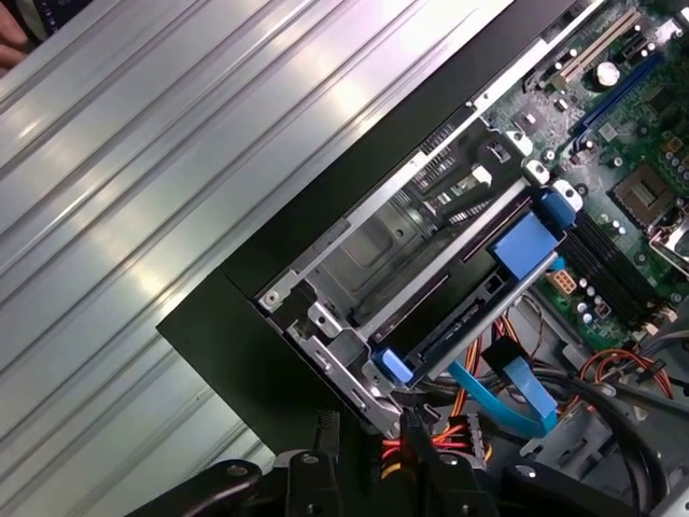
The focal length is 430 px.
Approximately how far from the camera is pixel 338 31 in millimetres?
358

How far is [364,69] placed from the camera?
358 mm

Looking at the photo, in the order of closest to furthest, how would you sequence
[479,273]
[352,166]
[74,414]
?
[352,166], [479,273], [74,414]

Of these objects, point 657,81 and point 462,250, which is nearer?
point 462,250

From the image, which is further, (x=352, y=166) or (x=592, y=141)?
(x=592, y=141)

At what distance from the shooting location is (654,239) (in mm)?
346

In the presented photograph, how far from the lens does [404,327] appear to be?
197mm

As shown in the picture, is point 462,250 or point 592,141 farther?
point 592,141

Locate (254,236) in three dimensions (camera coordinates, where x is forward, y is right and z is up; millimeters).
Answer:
(173, -37, 11)

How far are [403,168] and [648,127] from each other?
294mm

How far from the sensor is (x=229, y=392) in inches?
6.74

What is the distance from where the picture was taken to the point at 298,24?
14.03 inches

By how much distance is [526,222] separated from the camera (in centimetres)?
19.6

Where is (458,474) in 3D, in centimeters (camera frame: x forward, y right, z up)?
(10.1, 2.7, -5.0)

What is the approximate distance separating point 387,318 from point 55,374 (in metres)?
0.294

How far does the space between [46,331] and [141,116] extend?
0.620ft

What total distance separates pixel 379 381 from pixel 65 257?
0.948ft

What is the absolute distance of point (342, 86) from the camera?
0.357 meters

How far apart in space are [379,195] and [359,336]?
6.3 centimetres

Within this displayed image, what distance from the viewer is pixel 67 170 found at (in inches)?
13.43

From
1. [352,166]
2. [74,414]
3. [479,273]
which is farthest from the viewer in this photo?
[74,414]

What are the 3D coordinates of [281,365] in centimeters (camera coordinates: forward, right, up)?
(17.3, -2.6, -4.1)
